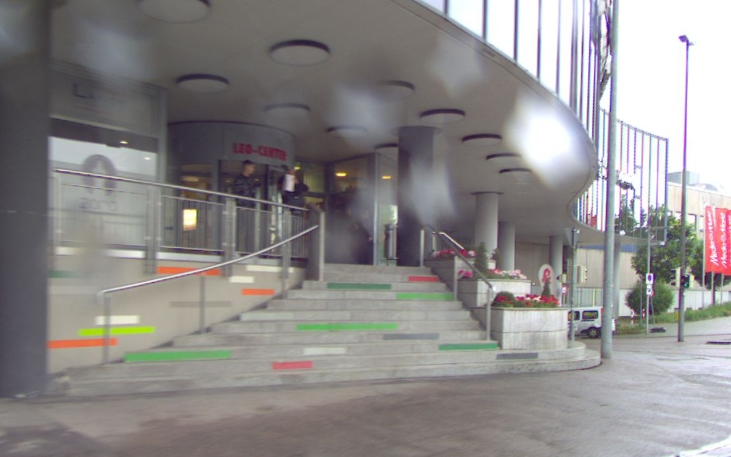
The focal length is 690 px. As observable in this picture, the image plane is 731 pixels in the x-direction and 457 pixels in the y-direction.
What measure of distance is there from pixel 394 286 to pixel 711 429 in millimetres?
6751

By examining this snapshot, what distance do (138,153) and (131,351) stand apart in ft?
21.4

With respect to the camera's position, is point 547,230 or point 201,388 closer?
point 201,388

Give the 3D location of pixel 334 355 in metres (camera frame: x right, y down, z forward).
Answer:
(-0.49, 1.93, 10.86)

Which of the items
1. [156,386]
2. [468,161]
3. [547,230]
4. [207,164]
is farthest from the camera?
[547,230]

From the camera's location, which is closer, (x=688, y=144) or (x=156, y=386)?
(x=156, y=386)

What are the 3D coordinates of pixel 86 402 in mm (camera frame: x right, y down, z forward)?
(-3327, 1984, 7808)

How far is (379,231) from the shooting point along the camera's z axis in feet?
62.7

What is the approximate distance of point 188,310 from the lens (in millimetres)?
10477

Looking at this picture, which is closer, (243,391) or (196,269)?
(243,391)

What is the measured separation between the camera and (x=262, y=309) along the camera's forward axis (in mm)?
11338

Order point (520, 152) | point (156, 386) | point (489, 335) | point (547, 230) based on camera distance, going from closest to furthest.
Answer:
point (156, 386)
point (489, 335)
point (520, 152)
point (547, 230)

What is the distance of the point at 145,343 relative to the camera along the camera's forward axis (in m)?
9.75

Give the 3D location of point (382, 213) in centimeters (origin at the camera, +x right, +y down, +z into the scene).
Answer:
(45, -40, 1970)

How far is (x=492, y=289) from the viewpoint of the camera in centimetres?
1388

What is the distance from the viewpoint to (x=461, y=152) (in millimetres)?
19573

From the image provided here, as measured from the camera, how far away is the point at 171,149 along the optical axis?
1531 centimetres

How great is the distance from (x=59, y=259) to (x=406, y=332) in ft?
19.8

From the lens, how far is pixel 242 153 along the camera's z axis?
15375 millimetres

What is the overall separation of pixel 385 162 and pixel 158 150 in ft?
30.5

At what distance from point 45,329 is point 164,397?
67.1 inches

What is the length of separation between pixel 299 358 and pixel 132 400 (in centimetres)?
296

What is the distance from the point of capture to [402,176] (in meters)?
16.3
